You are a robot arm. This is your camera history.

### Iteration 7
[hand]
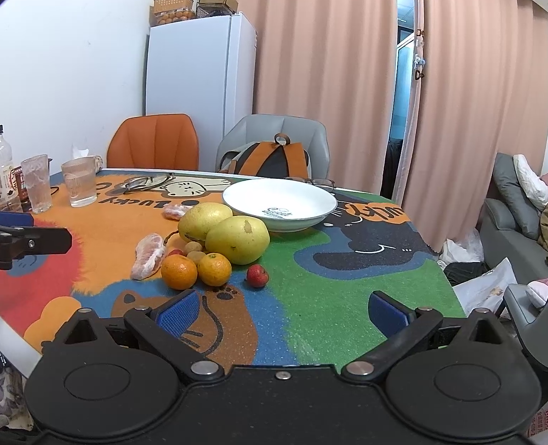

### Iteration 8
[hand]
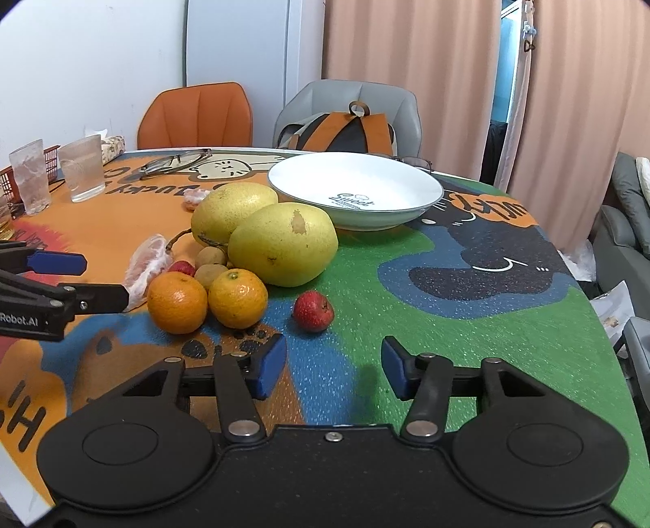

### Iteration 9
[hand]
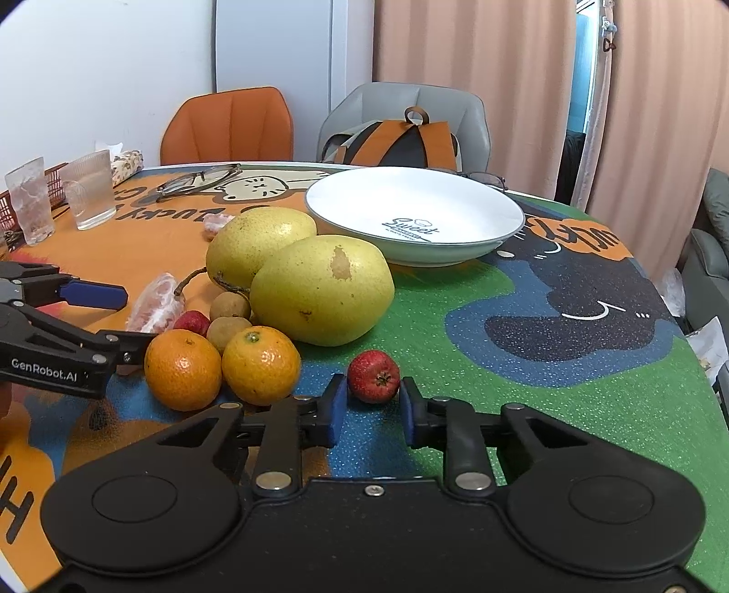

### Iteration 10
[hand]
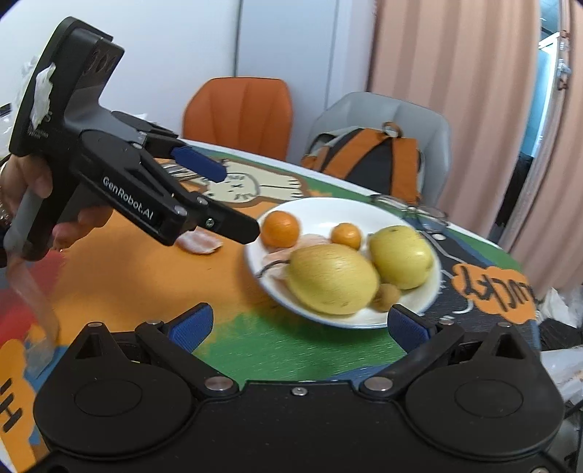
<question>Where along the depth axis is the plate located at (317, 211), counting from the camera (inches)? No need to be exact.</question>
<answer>around 13 inches</answer>
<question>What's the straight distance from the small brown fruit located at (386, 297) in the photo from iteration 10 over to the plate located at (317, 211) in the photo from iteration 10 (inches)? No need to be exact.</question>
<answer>around 6 inches</answer>
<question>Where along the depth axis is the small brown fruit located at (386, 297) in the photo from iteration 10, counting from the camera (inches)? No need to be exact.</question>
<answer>around 9 inches</answer>
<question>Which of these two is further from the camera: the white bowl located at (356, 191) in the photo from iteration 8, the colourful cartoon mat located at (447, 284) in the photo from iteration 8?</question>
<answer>the white bowl</answer>
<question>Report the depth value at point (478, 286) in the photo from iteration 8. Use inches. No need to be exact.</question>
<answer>around 10 inches</answer>
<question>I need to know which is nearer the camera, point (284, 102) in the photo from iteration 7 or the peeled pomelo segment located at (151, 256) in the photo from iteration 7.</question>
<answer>the peeled pomelo segment located at (151, 256) in the photo from iteration 7</answer>
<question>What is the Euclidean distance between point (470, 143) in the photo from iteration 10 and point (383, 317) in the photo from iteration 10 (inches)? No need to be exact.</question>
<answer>around 53 inches</answer>
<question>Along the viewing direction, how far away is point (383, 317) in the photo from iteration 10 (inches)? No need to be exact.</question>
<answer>around 9 inches</answer>
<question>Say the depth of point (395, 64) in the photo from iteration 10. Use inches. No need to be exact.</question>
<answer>around 45 inches</answer>
